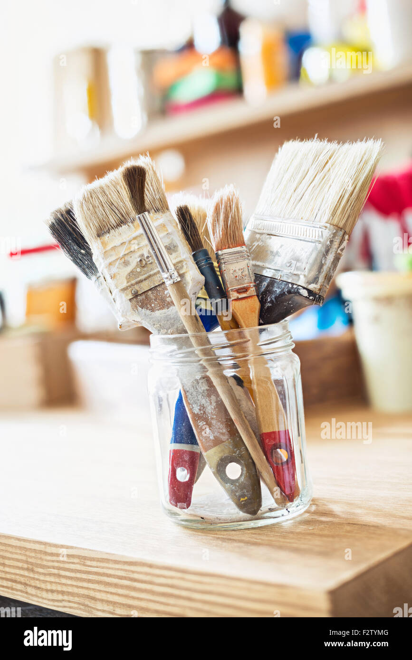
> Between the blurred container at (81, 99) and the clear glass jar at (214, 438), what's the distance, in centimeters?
They're about 87.4cm apart.
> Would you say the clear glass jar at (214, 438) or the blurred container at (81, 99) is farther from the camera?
It would be the blurred container.
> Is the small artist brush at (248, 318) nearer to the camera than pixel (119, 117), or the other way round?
The small artist brush at (248, 318) is in front.
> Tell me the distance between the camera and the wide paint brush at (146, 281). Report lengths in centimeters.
59.7cm, roughly.
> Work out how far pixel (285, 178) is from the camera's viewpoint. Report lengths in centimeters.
Close to 61.9cm.
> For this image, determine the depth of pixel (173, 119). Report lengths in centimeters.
Around 127.1cm.
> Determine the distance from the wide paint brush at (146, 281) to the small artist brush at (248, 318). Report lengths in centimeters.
Roughly 6.4cm in a straight line.
